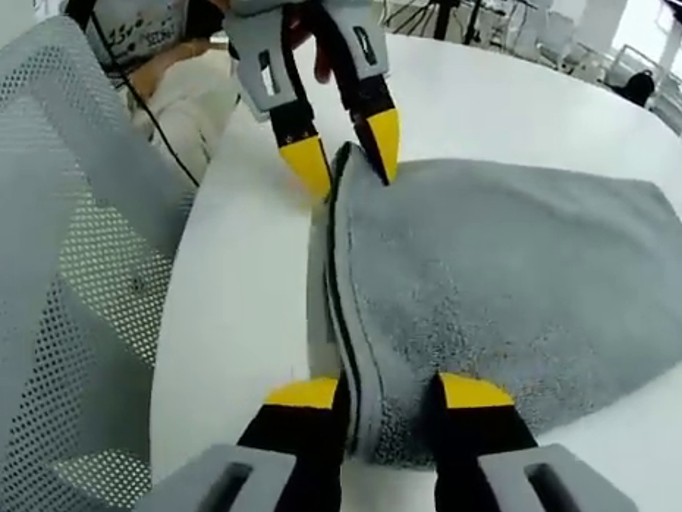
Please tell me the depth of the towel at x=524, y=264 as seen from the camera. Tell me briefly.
About 0.142 metres.

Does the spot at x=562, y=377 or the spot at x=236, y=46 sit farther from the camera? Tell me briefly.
the spot at x=236, y=46

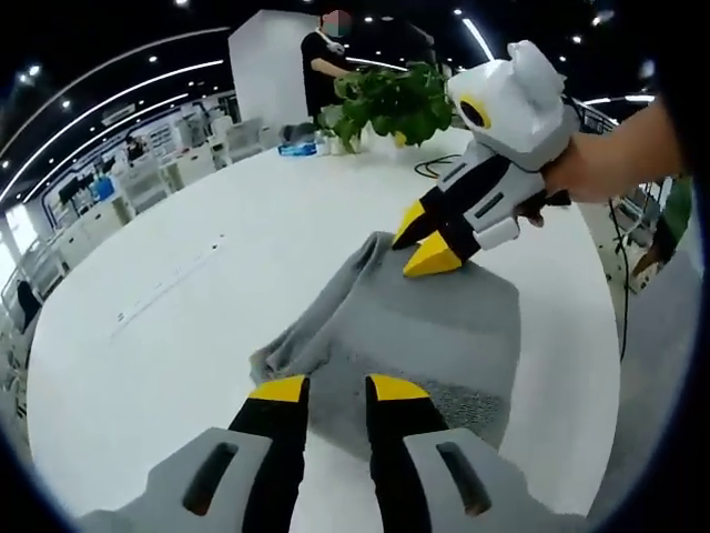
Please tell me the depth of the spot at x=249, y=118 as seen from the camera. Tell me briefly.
About 2.623 metres.

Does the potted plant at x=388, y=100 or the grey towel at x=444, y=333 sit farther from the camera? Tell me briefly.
the potted plant

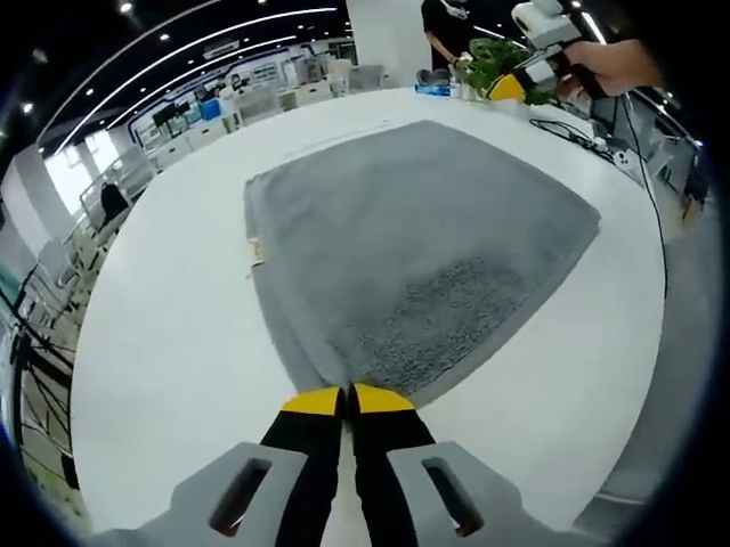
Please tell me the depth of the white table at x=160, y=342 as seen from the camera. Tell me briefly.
About 0.156 metres.

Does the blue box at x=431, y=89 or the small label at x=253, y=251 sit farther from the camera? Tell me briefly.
the blue box

